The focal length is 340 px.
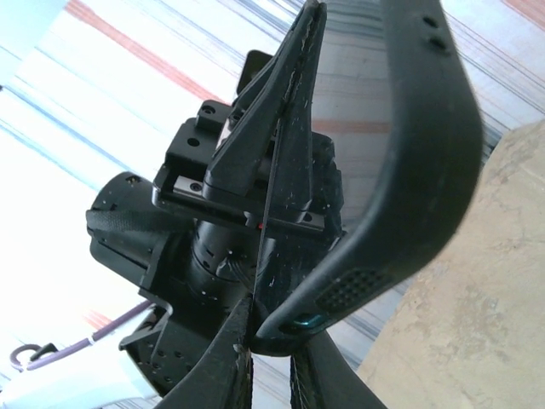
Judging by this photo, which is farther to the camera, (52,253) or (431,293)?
(52,253)

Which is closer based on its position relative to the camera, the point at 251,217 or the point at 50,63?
the point at 251,217

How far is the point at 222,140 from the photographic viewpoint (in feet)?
0.52

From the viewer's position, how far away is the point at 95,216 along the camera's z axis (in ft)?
0.72

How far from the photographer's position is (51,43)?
0.72 meters

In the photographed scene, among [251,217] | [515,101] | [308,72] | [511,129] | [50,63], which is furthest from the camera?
[50,63]

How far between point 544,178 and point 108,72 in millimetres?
829

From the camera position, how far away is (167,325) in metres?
0.23

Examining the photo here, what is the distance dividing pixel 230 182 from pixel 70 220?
2.252 feet

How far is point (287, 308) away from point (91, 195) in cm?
74.5

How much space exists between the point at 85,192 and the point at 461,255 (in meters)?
0.74

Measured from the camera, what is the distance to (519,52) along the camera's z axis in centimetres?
50.8

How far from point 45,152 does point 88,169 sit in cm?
9.7

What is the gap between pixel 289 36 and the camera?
12.6 centimetres

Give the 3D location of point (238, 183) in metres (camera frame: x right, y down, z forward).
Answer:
(-0.014, -0.008, 0.148)

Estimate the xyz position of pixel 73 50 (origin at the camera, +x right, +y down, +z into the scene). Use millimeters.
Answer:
(-424, -327, 717)

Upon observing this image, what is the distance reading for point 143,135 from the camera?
0.72 m

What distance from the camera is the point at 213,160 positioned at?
0.15 meters

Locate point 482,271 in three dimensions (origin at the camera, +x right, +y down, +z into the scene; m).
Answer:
(0.318, 0.103, 0.499)

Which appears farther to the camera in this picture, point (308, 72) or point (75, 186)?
point (75, 186)

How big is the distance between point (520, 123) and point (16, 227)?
1033 millimetres

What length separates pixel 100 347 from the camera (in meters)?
0.28

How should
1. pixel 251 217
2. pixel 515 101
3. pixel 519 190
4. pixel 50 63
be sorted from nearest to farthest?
pixel 251 217
pixel 519 190
pixel 515 101
pixel 50 63
